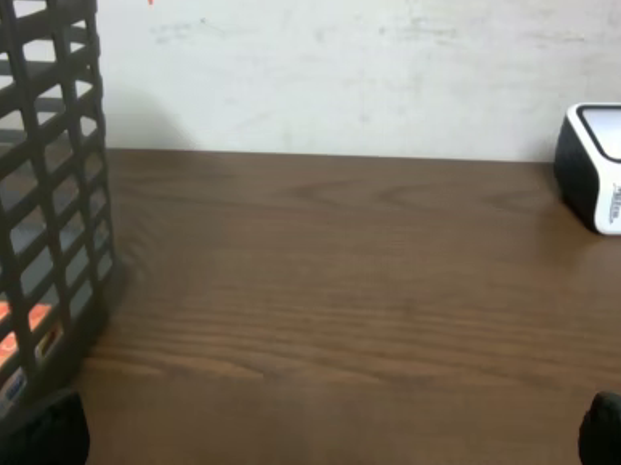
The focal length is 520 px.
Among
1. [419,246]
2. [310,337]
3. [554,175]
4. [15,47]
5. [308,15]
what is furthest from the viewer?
[554,175]

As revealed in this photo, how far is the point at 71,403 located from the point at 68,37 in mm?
220

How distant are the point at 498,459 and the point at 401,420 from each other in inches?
2.14

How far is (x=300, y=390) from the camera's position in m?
0.313

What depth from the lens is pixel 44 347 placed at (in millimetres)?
293

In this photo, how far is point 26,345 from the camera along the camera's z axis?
0.847ft

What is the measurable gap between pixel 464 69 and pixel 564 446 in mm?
401

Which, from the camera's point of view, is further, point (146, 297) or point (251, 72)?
point (251, 72)

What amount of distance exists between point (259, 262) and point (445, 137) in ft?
0.949

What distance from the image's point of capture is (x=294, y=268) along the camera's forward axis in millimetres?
420

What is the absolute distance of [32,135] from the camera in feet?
0.778

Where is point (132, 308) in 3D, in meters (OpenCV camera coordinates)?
(-0.127, 0.055, 0.378)

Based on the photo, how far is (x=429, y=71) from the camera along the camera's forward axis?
554 millimetres

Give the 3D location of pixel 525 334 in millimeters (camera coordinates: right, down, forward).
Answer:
(148, 70, 352)

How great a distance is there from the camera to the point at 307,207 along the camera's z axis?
19.77 inches

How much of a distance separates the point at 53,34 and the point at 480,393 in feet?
0.971

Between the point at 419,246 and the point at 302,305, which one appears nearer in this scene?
the point at 302,305

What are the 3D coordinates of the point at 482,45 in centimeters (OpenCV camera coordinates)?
(18.0, -19.5, 53.8)

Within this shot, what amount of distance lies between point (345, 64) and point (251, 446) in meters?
0.409

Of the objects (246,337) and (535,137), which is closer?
(246,337)

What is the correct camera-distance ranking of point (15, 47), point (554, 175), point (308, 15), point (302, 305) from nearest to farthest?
point (15, 47), point (302, 305), point (308, 15), point (554, 175)

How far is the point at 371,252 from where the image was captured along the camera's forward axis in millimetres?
437

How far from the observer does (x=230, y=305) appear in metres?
0.381
